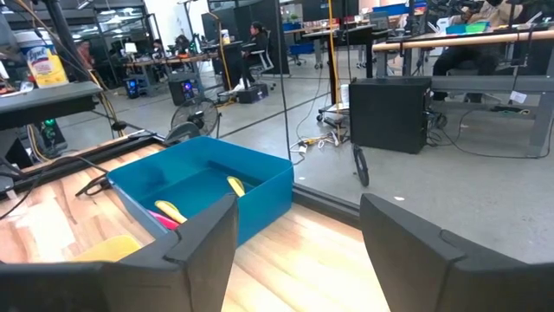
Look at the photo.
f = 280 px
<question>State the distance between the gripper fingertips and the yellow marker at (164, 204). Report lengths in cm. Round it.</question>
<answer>About 37cm.</answer>
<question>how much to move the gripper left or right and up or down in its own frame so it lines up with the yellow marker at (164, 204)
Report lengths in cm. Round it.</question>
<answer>Left 18cm and down 16cm.</answer>
